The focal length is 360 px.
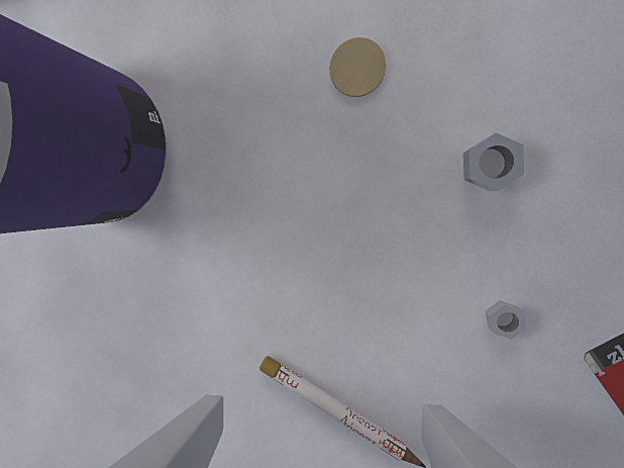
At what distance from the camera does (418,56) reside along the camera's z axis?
14.8 cm

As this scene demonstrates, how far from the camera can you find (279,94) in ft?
0.524

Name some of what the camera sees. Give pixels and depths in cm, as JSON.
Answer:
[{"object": "pen", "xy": [338, 410], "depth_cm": 16.3}, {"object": "coin", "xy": [357, 67], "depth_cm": 15.1}, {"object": "nut", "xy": [512, 326], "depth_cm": 15.0}, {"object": "can", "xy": [63, 134], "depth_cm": 11.2}]

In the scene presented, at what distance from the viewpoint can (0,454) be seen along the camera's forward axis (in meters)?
0.210

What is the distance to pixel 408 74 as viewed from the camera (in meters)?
0.150

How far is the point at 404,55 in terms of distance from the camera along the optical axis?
14.9 cm

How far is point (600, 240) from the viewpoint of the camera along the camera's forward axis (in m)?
0.144

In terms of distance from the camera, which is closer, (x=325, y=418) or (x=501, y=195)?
(x=501, y=195)

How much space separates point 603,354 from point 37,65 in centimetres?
22.8

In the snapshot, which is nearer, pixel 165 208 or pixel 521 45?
pixel 521 45

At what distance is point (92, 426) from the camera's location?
0.645ft

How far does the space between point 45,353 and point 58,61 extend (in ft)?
0.528

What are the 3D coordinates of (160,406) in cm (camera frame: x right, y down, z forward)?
(-8.1, 9.1, 18.8)

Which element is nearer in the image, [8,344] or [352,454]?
[352,454]

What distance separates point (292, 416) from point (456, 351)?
0.278 ft

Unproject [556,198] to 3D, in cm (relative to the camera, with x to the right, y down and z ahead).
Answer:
(9.9, -1.4, 14.5)

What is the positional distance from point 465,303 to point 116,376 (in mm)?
181

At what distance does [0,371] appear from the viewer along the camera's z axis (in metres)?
0.204
